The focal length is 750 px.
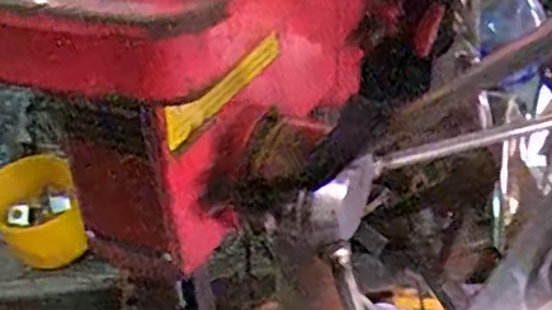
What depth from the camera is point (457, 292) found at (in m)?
0.99

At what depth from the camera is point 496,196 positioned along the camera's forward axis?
3.099ft

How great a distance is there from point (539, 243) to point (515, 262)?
4.1 centimetres

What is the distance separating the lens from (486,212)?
0.94 m

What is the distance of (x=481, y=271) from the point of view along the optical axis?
97.1 cm

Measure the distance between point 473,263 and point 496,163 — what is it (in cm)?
13.5

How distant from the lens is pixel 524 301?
931mm

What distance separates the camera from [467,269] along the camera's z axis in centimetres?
97.1

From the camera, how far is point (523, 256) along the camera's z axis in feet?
2.95

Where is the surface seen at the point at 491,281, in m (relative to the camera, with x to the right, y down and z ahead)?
(0.274, 0.160, 0.929)

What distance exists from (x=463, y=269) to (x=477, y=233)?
0.191 feet

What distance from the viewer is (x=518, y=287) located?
91.9 cm

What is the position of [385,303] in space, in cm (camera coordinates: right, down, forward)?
(17.5, 23.5, 117.4)

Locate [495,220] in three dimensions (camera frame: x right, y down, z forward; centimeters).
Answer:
(28.2, 8.3, 94.0)

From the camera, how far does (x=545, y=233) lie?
87.7 cm
